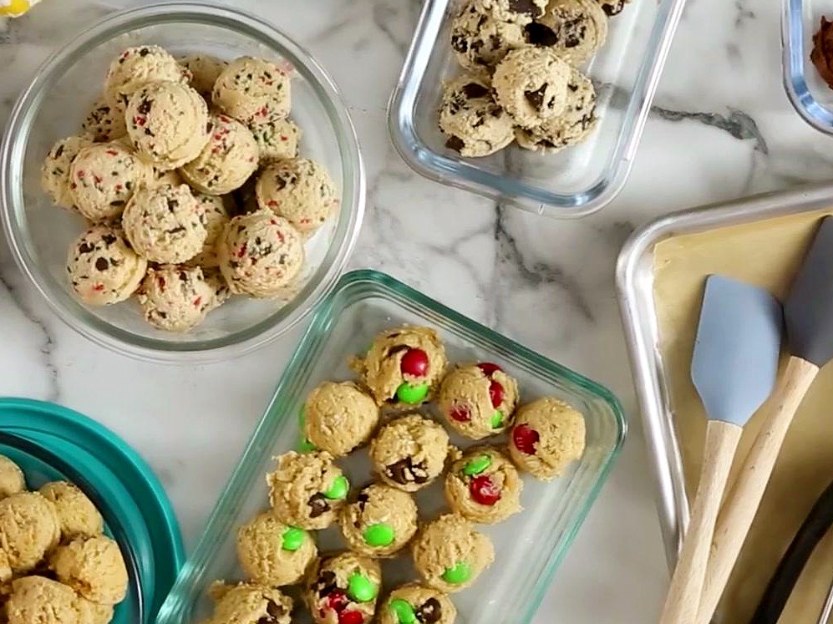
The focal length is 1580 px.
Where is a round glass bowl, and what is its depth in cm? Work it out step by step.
Position in the image: (62, 226)
Opposite edges: (2, 152), (362, 204)
Size in the image = sqrt((362 - 2)**2 + (204 - 152)**2) = 364 px
True size ~ 17.8 cm
Distance = focal length * true size / size in the image = 1580 * 17.8 / 364 = 77.3 cm
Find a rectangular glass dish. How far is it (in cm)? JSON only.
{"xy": [513, 536], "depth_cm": 77.6}
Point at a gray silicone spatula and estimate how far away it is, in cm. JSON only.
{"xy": [728, 409], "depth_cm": 74.1}
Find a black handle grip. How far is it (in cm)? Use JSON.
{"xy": [785, 583], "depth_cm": 74.2}
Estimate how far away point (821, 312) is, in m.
0.73
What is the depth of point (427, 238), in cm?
78.9
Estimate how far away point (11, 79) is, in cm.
79.5
